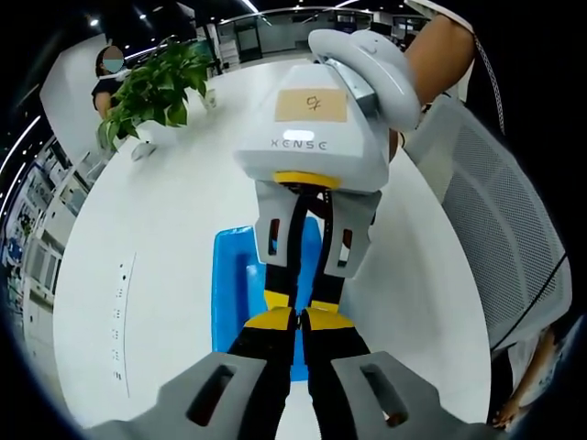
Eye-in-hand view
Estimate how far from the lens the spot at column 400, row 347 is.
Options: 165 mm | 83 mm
165 mm
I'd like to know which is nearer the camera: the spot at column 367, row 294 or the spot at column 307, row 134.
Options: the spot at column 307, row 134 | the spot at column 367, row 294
the spot at column 307, row 134
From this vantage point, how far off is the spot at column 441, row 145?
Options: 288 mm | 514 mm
288 mm
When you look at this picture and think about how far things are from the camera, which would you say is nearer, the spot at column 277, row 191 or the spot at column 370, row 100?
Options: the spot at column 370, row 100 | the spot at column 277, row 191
the spot at column 370, row 100
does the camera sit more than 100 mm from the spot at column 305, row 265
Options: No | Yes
Yes
